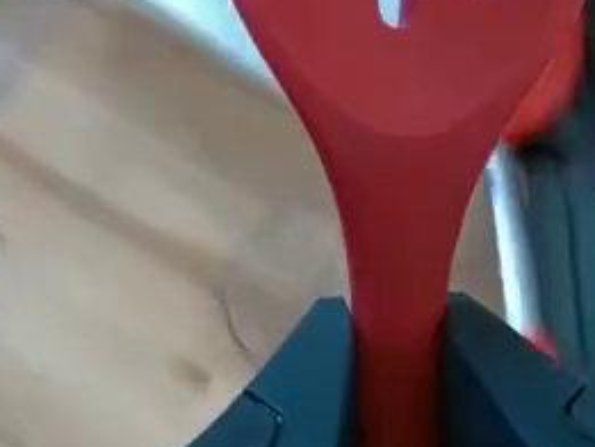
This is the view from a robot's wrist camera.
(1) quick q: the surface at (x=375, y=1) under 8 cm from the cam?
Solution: No
